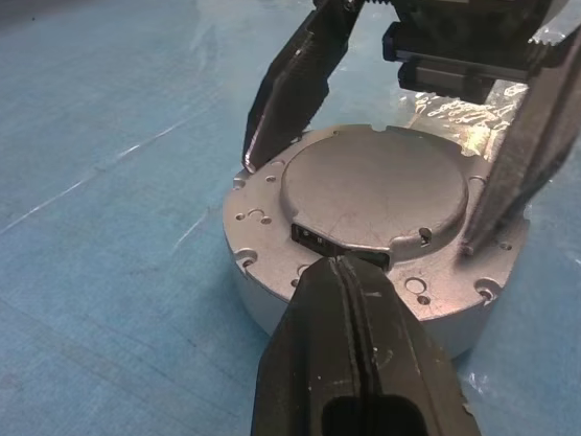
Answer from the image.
Of the point at column 329, row 310 and the point at column 489, row 381, the lower depth value goes to the point at column 329, row 310.
The range from the camera to the point at column 391, row 185 is 124 millimeters.
The camera is separated from the point at column 515, row 14 by 130 millimeters.
Weighing the point at column 385, row 310 against the point at column 450, row 280 for camera distance, the nearer is the point at column 385, row 310.
The point at column 489, row 222 lies at roughly 113 millimeters from the camera.
The distance separating the point at column 329, row 310 and the point at column 450, row 280 is roughly 47 millimeters.
